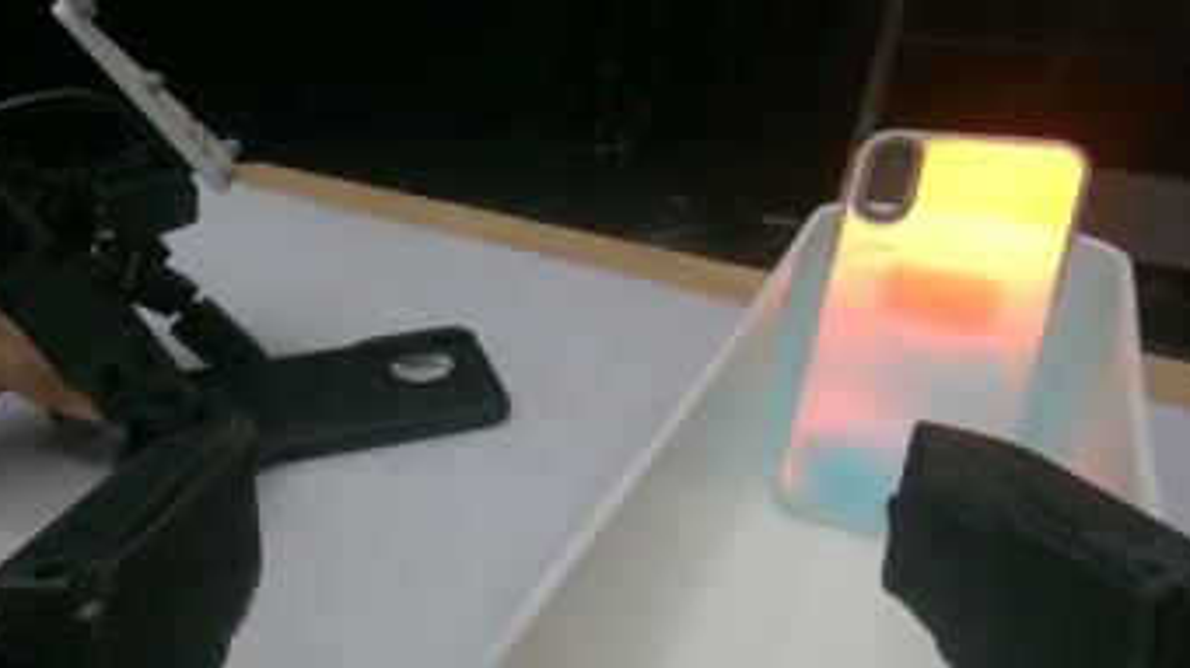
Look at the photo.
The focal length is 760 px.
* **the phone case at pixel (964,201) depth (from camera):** 26.7cm
